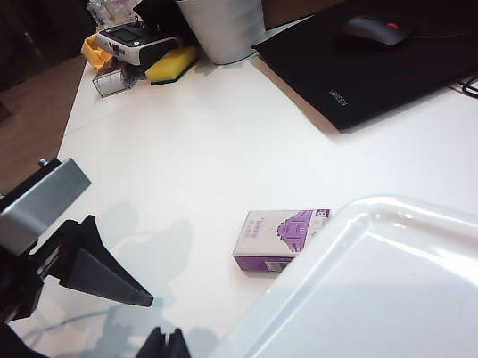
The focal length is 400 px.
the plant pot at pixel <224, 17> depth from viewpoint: 71.3 cm
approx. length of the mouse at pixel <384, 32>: 8.8 cm
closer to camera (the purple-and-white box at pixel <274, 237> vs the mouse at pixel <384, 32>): The purple-and-white box
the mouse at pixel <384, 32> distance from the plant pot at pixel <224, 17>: 29.1 cm
